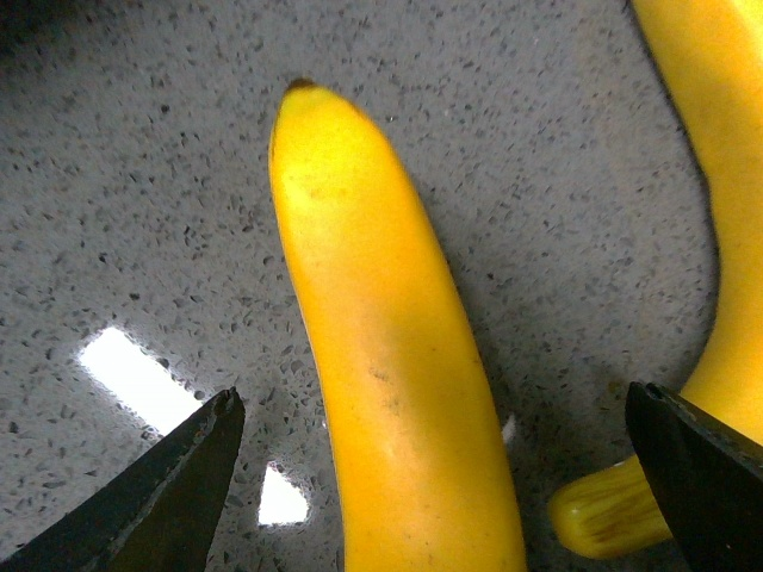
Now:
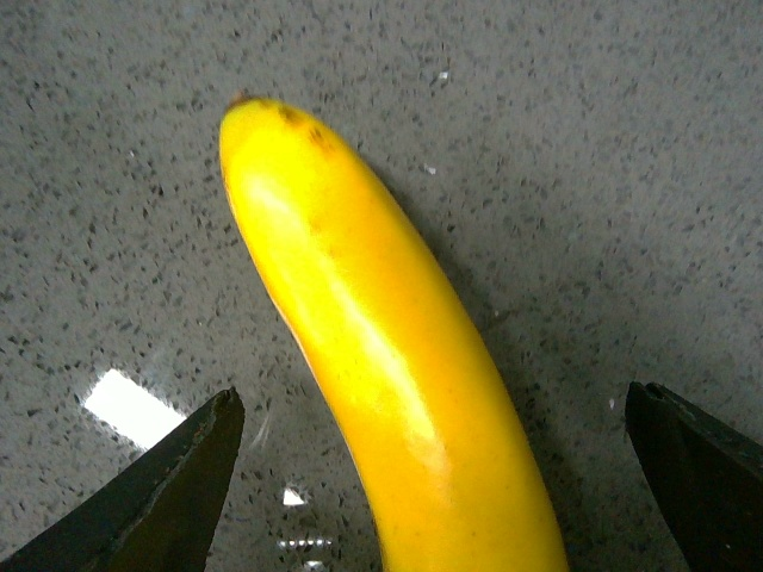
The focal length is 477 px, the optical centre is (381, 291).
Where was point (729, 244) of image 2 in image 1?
out of view
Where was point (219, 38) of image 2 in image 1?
out of view
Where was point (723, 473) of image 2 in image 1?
on the gripper
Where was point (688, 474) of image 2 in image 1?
on the gripper
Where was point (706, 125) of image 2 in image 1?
out of view
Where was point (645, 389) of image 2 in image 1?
on the gripper
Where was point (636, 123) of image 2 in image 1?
out of view
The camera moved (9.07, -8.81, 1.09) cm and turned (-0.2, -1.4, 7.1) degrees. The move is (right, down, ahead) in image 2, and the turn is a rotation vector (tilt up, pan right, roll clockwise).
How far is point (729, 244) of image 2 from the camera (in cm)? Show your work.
In image 1: out of view, so can't triangulate
Depth ≈ 14.9 cm
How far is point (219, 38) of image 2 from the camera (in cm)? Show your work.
In image 1: out of view, so can't triangulate
Depth ≈ 16.2 cm
